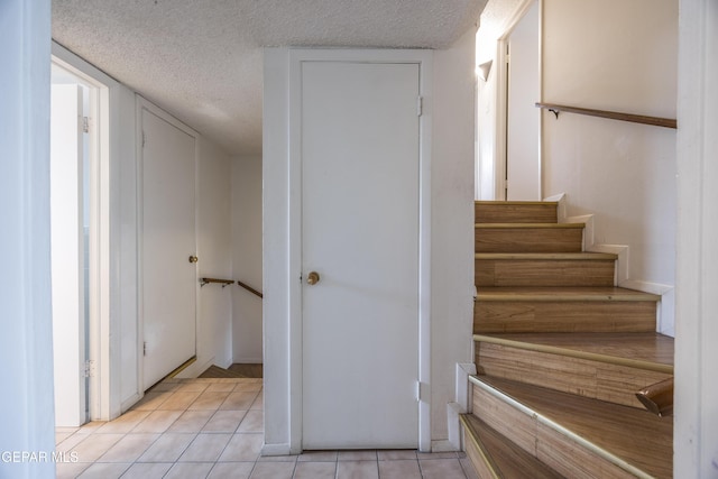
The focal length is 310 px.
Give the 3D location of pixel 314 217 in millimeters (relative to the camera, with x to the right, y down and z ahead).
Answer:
(-231, -117, 1640)

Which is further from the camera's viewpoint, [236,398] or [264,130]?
[236,398]

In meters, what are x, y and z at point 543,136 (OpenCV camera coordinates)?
(1.52, -0.85, 2.59)

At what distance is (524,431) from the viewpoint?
127cm

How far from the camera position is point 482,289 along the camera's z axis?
5.79 feet

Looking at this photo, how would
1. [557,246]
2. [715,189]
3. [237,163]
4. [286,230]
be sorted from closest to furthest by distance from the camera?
[715,189], [286,230], [557,246], [237,163]

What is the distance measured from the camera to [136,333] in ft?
7.12

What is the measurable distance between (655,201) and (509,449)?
1427mm

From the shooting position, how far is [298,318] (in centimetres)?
163

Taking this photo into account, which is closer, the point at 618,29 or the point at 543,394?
the point at 543,394

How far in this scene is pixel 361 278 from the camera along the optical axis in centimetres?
164

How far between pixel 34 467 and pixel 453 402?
1599 mm

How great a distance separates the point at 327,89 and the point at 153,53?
0.97 metres

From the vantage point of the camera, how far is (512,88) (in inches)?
130

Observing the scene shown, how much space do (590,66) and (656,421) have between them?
207cm

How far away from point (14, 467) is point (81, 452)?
5.55 feet

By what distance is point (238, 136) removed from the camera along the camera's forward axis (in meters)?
3.10

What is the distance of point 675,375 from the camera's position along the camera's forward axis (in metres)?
0.54

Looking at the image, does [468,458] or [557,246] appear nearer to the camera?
[468,458]

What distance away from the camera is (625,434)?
1031 millimetres

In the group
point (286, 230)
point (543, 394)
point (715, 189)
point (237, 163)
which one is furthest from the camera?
point (237, 163)

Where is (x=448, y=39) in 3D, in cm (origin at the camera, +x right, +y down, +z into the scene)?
(44, -99, 156)

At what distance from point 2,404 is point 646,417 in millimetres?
1726
